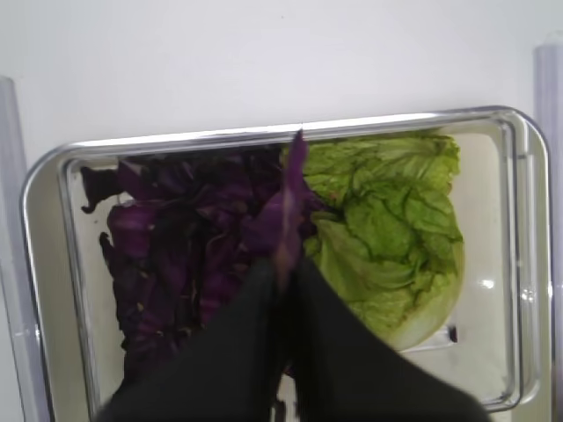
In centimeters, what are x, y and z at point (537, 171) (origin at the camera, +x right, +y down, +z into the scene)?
(13.0, -1.0, 22.2)

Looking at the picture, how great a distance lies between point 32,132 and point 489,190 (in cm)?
23.9

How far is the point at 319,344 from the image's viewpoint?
7.5cm

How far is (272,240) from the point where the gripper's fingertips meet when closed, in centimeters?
8.5

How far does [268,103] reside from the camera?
223 mm

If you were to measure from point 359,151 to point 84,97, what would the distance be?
13.9cm

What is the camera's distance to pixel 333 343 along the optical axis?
0.245ft

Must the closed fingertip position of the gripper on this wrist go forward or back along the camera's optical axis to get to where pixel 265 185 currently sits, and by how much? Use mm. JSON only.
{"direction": "forward", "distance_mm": 86}

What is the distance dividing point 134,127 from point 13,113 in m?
0.058

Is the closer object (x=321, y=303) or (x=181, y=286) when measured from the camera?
(x=321, y=303)

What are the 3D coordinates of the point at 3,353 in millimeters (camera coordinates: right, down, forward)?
(-145, 85, 225)

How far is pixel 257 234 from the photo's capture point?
0.205m

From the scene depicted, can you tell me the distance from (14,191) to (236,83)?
124 millimetres

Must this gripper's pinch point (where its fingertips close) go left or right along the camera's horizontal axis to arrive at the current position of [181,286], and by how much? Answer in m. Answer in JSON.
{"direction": "left", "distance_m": 0.050}

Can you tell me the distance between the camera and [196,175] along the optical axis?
0.645 feet

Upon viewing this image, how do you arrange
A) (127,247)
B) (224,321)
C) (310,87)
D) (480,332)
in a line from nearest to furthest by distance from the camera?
(224,321) < (127,247) < (310,87) < (480,332)

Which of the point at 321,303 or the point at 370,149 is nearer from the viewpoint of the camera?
the point at 321,303

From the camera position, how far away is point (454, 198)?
0.235 meters

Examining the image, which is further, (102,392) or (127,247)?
(102,392)

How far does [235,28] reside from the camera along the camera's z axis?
219 millimetres

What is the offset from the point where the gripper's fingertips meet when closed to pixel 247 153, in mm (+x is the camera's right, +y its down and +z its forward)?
(-17, -45, 78)

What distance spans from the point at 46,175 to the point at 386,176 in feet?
0.529

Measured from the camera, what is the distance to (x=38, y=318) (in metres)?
0.203

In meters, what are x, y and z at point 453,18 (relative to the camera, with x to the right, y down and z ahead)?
(0.089, -0.090, 0.226)

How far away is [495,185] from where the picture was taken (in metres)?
0.235

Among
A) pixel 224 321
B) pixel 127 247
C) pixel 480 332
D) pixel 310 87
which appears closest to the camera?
pixel 224 321

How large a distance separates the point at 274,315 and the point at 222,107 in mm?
148
